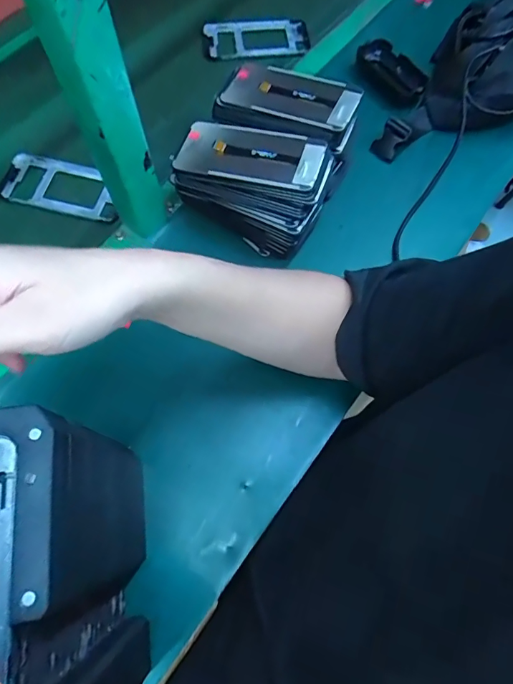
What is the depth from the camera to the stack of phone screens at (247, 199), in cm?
48.9
